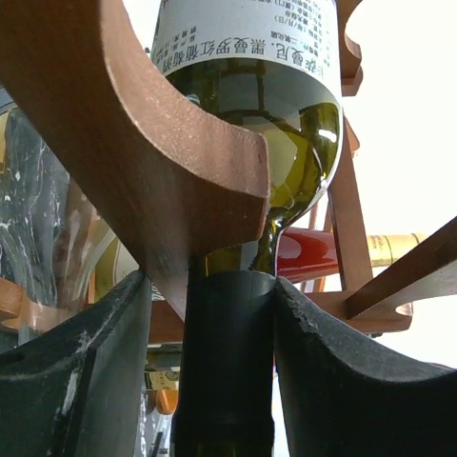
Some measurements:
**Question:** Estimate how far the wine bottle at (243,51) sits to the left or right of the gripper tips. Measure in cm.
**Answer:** right: 1

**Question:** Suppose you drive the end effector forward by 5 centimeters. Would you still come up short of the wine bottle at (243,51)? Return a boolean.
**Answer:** False

